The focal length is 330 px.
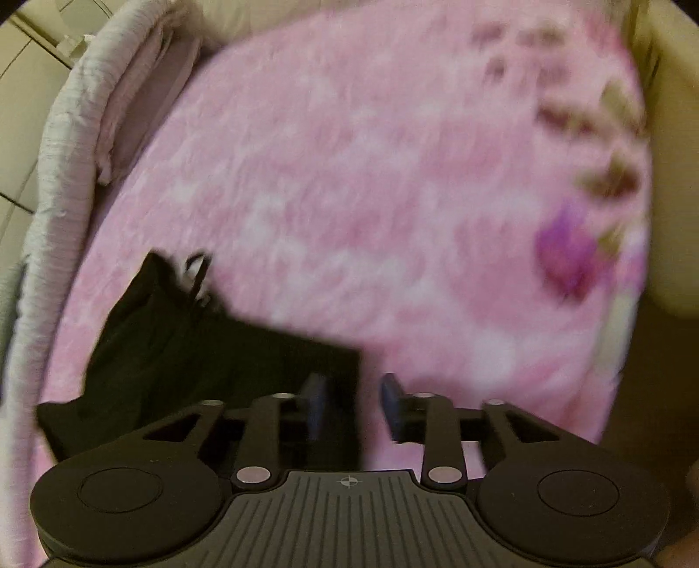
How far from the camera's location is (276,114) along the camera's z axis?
0.37m

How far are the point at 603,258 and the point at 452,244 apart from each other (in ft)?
0.35

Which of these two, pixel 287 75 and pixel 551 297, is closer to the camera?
pixel 551 297

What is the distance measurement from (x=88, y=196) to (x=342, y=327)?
68.1 cm

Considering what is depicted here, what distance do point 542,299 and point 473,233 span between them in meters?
0.07

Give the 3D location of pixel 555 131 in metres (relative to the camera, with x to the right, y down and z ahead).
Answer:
(0.160, -0.134, 0.195)

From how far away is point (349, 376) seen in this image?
0.21 m

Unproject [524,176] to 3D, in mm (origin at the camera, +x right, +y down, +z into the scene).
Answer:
(124, -90, 199)

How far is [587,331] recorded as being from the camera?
16.0 centimetres

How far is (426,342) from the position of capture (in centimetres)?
20.1

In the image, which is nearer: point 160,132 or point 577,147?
point 577,147

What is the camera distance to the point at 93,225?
556 mm

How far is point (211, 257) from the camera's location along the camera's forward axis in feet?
1.06

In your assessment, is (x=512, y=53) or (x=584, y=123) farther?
(x=512, y=53)

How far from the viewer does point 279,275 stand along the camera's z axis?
269 mm

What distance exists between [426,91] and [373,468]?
0.33m

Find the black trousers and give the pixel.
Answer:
(184, 341)

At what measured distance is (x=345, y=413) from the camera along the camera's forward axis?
0.662 ft

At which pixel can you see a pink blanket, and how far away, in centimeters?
(371, 188), 25.7 centimeters
